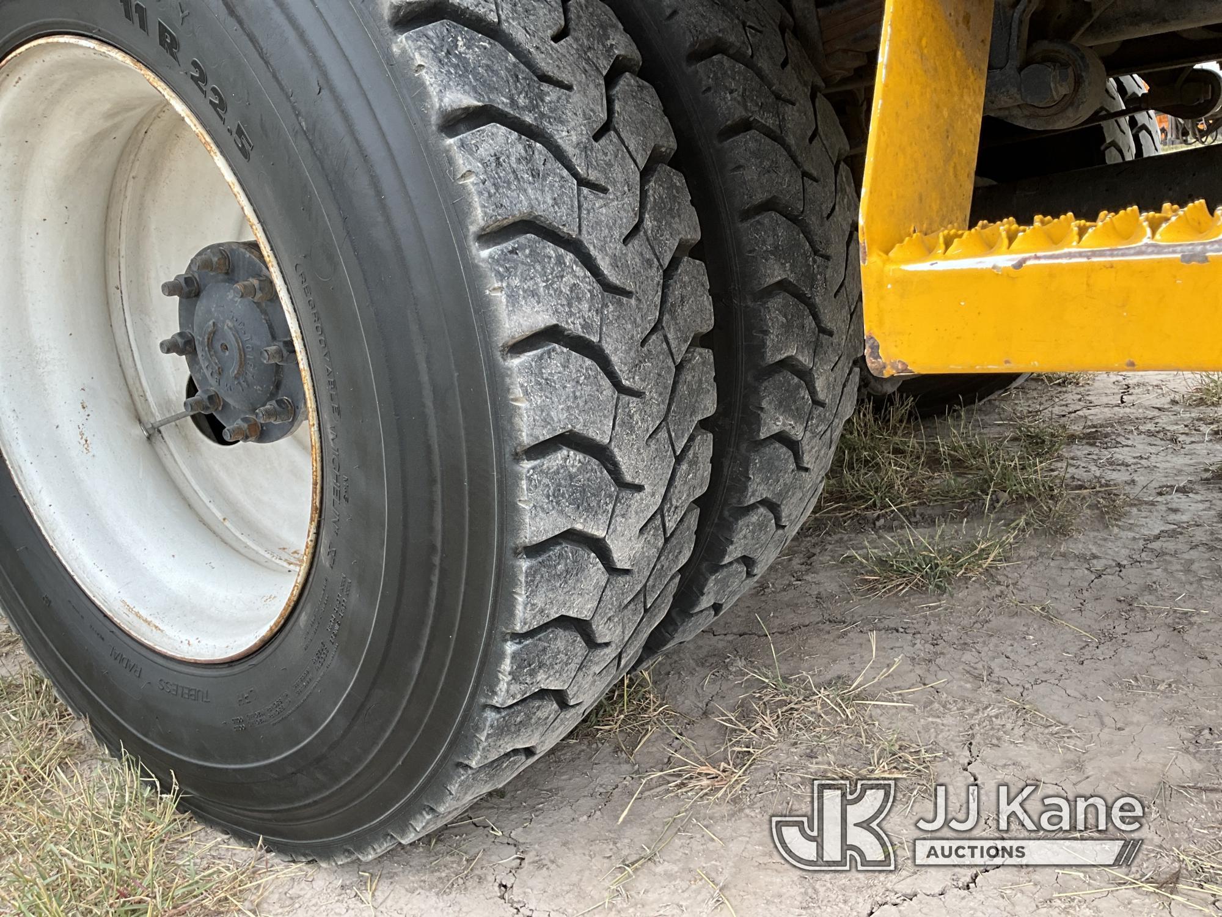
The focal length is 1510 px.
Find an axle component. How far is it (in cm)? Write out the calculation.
Location: (236, 345)
Endpoints: (211, 247), (260, 442)
Size in the image = √((260 - 211)² + (442 - 247)²) = 201 px
Real size ≈ 20.0 cm
Depth = focal length · real size / size in the image = 1510 · 20.0 / 201 = 150.2 cm
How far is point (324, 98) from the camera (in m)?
1.18
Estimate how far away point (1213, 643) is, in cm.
169.4
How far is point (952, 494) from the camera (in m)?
2.18
